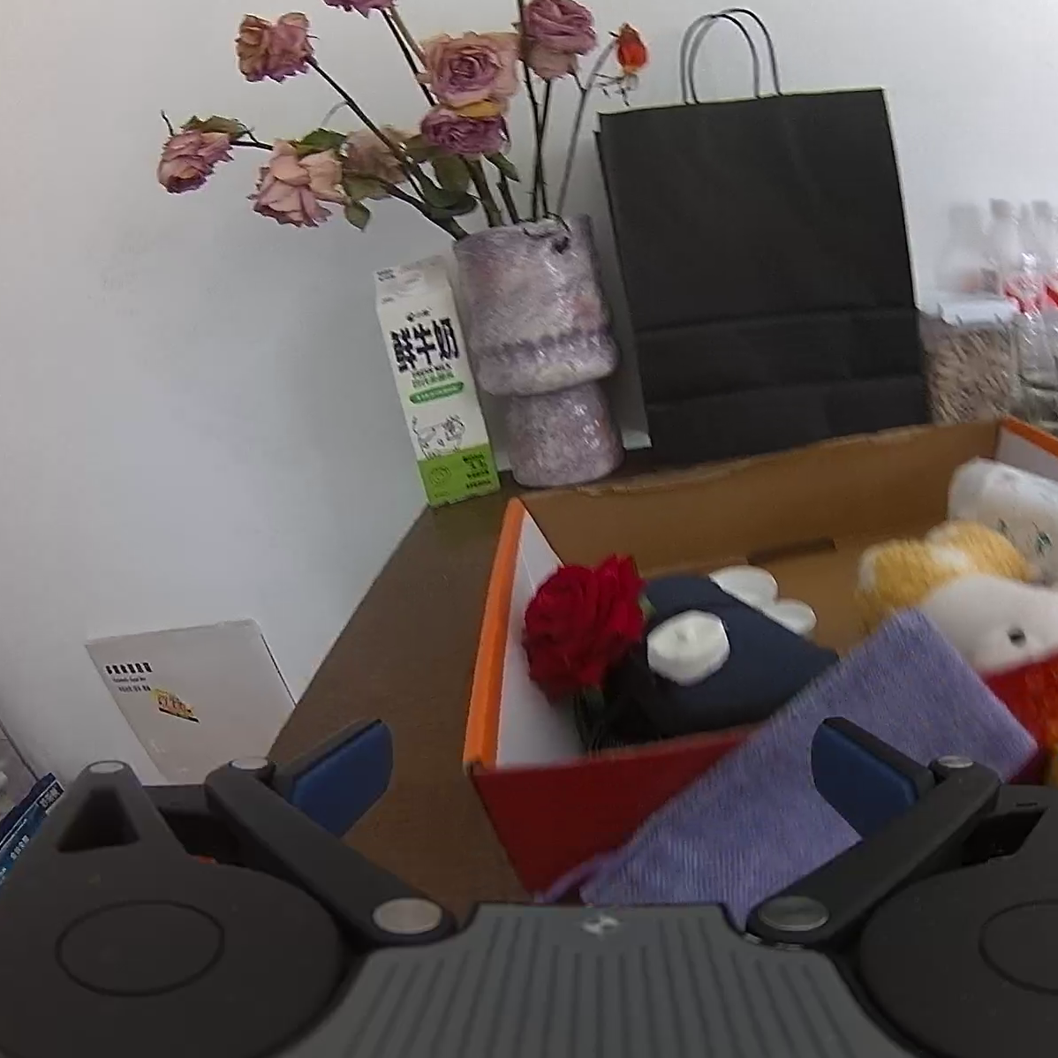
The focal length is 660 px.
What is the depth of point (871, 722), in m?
0.168
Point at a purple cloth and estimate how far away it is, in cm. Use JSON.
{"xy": [786, 783], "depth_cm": 17.8}
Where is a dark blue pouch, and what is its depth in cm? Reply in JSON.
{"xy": [742, 668], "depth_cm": 22.4}
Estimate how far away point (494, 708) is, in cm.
22.0
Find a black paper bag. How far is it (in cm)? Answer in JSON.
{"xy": [768, 271], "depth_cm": 51.2}
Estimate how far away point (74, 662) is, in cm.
91.8
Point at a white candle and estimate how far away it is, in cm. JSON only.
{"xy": [686, 646], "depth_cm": 22.7}
